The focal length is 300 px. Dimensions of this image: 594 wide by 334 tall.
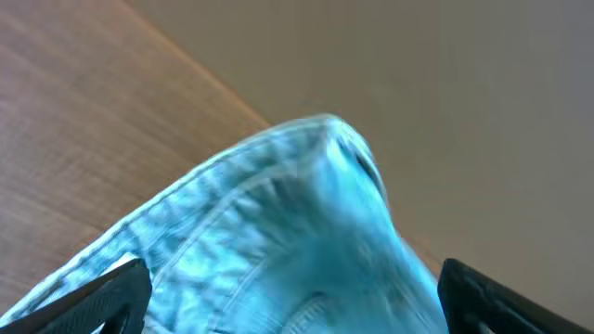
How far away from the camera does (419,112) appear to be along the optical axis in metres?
0.271

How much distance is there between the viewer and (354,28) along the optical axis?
0.766 ft

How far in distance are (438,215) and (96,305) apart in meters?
0.357

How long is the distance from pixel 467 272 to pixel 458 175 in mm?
260

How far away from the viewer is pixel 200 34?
0.259 meters

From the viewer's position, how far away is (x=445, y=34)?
0.225 m

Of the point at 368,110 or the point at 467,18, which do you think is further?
the point at 368,110

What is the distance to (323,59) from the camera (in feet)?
0.836

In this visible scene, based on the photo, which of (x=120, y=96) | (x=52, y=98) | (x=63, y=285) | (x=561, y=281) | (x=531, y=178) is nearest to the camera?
(x=63, y=285)

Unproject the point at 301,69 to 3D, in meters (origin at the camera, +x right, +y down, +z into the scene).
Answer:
(0.003, -0.086, 0.264)

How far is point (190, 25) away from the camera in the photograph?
0.255 m

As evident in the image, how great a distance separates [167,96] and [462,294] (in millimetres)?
232

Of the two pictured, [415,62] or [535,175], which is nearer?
[415,62]

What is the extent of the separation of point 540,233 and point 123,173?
42.5cm

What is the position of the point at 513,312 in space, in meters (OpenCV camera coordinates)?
(0.046, 0.031, 0.064)

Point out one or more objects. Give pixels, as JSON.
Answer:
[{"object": "denim shorts", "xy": [279, 223]}]

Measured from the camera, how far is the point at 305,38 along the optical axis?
246 mm

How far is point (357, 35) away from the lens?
9.32 inches
